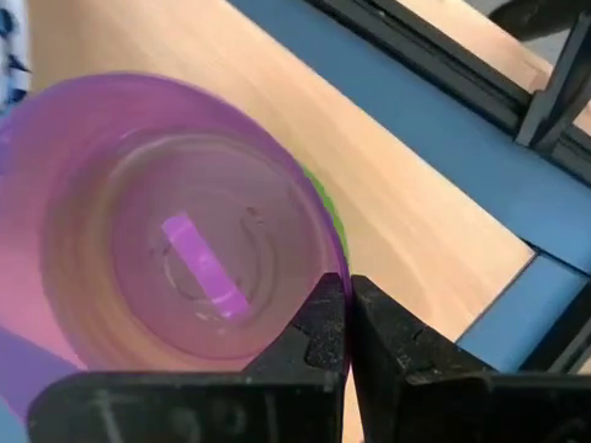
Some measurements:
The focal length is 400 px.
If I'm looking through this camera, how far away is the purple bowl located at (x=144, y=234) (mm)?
Roughly 141 mm.
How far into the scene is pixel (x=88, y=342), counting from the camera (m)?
Roughly 0.133 m.
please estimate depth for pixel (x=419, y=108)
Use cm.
Roughly 22.7 cm.
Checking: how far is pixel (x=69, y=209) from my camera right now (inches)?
Roughly 5.2 in.
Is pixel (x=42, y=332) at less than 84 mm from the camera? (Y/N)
N.
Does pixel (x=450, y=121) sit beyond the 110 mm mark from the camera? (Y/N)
Y.
